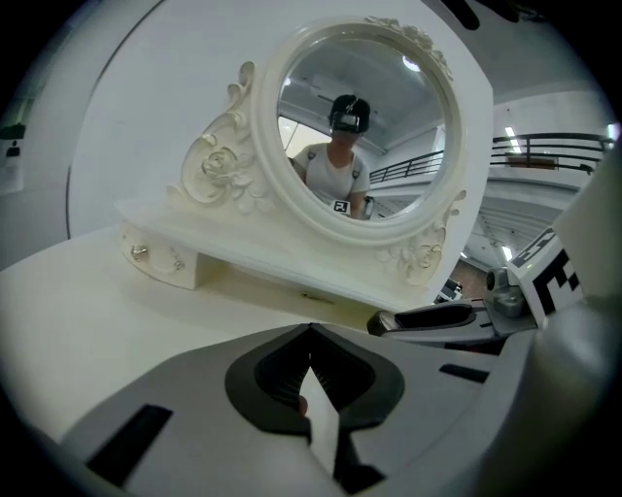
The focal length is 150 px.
Does the gap between the lens and the spot at (259, 369) exceed 2 cm? (yes/no)

Yes

what is distance between the spot at (291, 316) and the spot at (425, 299)

41.2 cm

What distance separates the spot at (289, 312) from the spot at (259, 369)?

20.8 cm

What's the camera's distance to the spot at (425, 299)?

37.3 cm

depth from camera for the spot at (348, 358)

6.2 cm

